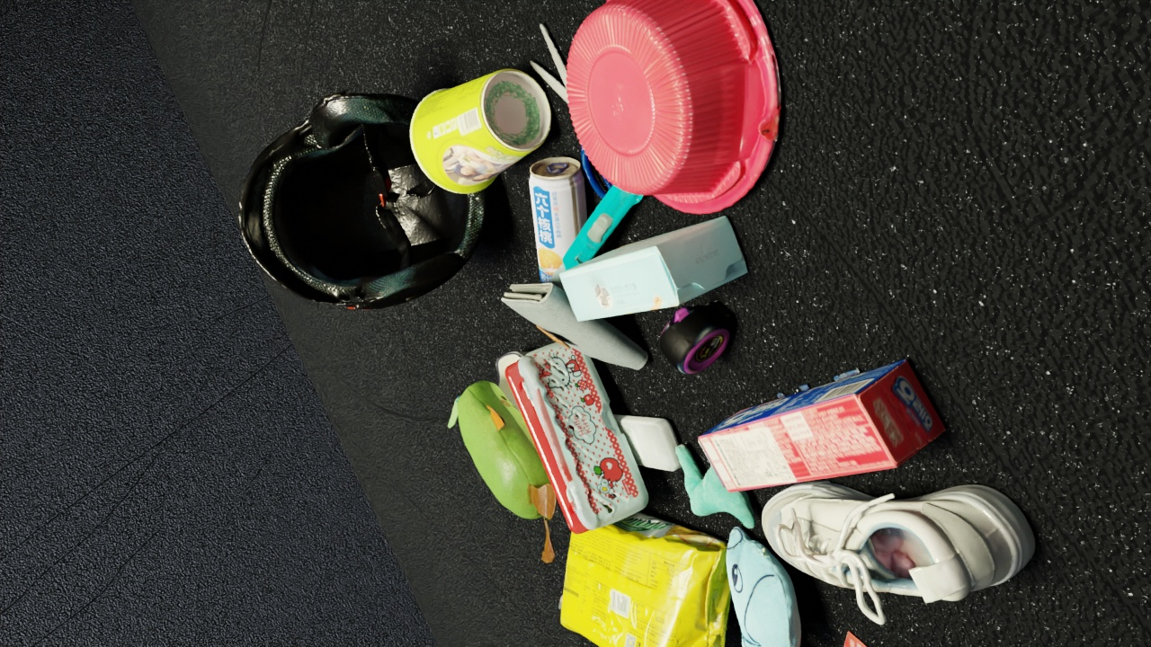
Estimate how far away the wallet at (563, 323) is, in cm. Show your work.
Edge pixels: (514, 284), (640, 369)
Physical size ≈ 15.4 cm
Size in the image = sqrt((640 - 514)^2 + (369 - 284)^2) = 152 px
Focal length ≈ 830 px
Depth = focal length * physical size / size in the image = 830 * 15.4 / 152 = 84.1 cm
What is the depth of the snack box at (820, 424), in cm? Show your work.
Edge pixels: (717, 474), (929, 398)
Physical size ≈ 16.9 cm
Size in the image = sqrt((929 - 717)^2 + (474 - 398)^2) = 225 px
Depth = focal length * physical size / size in the image = 830 * 16.9 / 225 = 62.3 cm
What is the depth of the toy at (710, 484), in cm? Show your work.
Edge pixels: (678, 461), (755, 522)
Physical size ≈ 9.5 cm
Size in the image = sqrt((755 - 678)^2 + (522 - 461)^2) = 98 px
Depth = focal length * physical size / size in the image = 830 * 9.5 / 98 = 80.5 cm
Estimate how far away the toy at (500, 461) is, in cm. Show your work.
Edge pixels: (452, 406), (554, 558)
Physical size ≈ 22.6 cm
Size in the image = sqrt((554 - 452)^2 + (558 - 406)^2) = 183 px
Depth = focal length * physical size / size in the image = 830 * 22.6 / 183 = 102.5 cm
